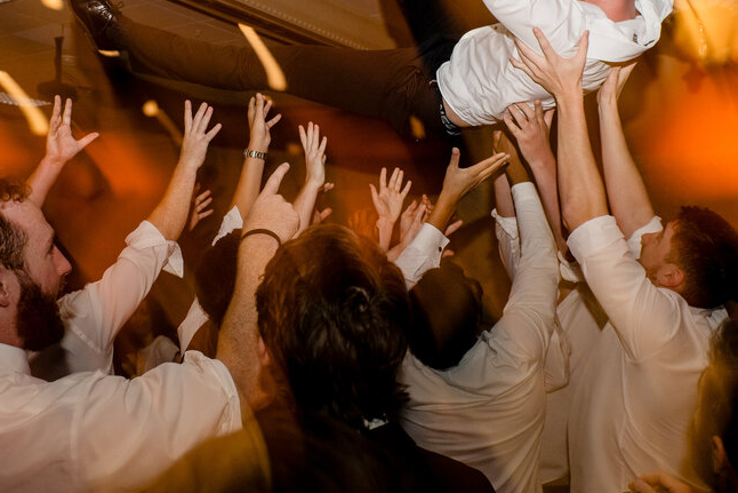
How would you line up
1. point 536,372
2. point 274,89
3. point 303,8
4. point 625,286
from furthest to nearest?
point 303,8 > point 274,89 > point 536,372 > point 625,286

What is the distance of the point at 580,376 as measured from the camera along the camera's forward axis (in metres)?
2.33

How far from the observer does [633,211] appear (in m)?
2.18

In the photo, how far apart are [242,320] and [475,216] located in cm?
644

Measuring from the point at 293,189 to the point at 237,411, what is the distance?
24.9ft

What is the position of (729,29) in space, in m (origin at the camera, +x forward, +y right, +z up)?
(2.86, 1.23, 0.75)

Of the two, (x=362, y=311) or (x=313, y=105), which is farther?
(x=313, y=105)

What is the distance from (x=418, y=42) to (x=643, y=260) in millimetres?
1181

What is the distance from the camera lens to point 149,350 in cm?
279

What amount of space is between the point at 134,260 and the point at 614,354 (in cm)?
123

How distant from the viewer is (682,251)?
2.04 metres

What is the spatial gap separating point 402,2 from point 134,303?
68.6 inches

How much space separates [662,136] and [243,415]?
671cm

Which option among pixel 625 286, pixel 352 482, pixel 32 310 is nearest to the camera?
pixel 352 482

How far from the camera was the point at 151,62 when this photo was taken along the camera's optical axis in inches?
131

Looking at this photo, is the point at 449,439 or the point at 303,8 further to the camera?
the point at 303,8

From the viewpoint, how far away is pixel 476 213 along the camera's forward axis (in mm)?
7709

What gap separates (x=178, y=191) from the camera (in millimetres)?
2021

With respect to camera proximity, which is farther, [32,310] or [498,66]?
[498,66]

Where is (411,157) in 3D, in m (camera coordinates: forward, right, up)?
(8.72, 0.45, 0.97)

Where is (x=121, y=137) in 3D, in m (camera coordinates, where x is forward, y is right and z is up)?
(9.59, -3.05, 1.34)

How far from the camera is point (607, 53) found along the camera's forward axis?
7.37 feet

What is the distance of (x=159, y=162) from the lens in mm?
9794
